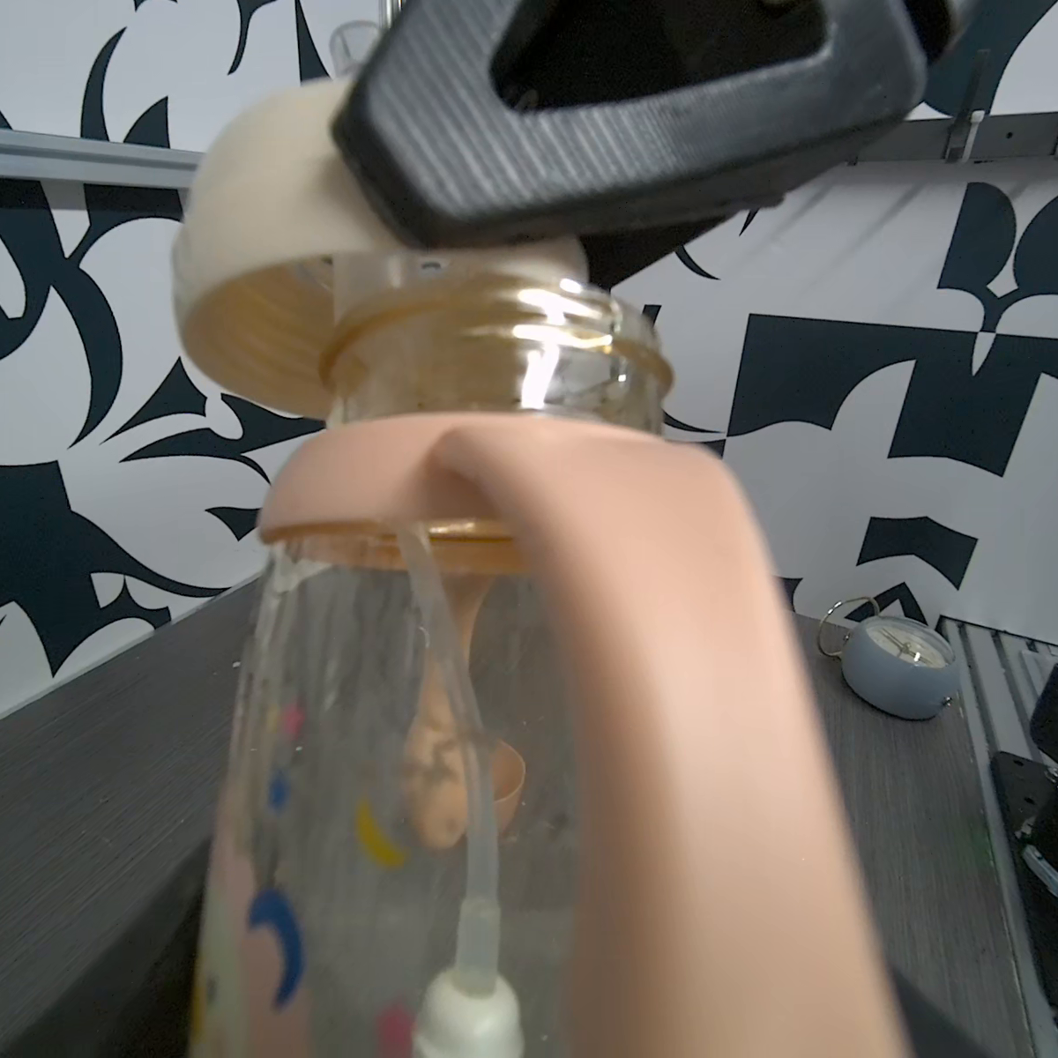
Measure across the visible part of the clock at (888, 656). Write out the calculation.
Actual size ≈ 8.7 cm
Edge pixels: (861, 697), (913, 620)
Size in the image = √((913 − 861)² + (697 − 620)²) = 93 px
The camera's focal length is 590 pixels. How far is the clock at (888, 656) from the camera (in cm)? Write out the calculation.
Depth = focal length × actual size ÷ size in the image = 590 × 8.7 ÷ 93 = 55.2 cm
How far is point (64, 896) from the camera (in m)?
0.367
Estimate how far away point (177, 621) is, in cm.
63.8
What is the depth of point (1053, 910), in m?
0.365
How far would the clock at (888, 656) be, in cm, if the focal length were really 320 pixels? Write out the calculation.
Depth = focal length × actual size ÷ size in the image = 320 × 8.7 ÷ 93 = 29.9 cm
